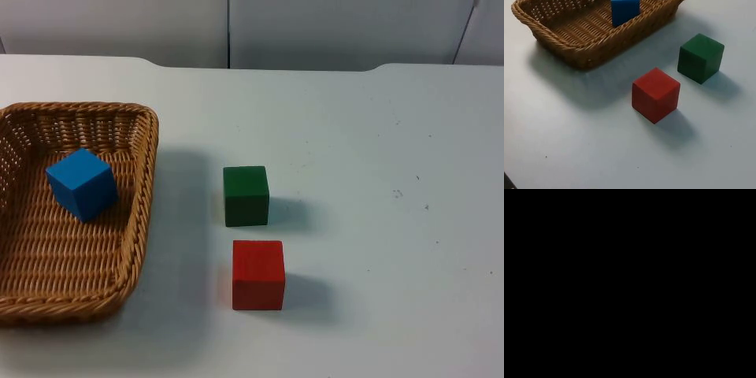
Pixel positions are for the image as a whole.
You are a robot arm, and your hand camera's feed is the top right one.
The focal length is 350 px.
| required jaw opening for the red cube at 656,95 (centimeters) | 7.6 |
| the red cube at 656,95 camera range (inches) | 18.9 |
